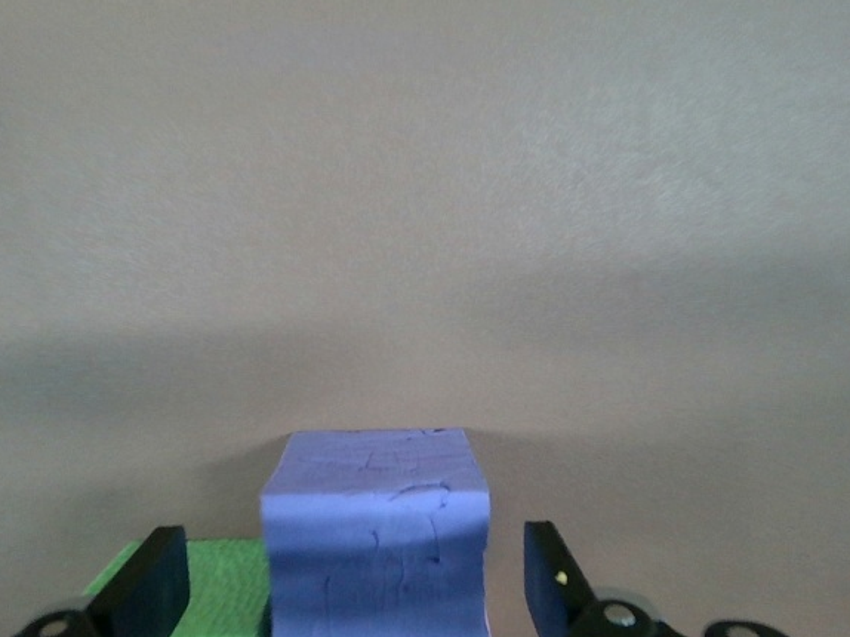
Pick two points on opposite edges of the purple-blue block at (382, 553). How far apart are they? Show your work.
Physical size ≈ 5.6 cm
Endpoints: (270, 558), (483, 550)
Apparent size = √((483 - 270)² + (558 - 550)²) = 213 px
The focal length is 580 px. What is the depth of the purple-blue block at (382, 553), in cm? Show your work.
Distance = focal length × physical size / apparent size = 580 × 5.6 / 213 = 15.2 cm
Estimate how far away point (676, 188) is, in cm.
20.4
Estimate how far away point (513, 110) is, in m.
0.20
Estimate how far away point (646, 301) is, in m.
0.21
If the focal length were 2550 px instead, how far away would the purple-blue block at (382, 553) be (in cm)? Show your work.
Distance = focal length × physical size / apparent size = 2550 × 5.6 / 213 = 67.0 cm
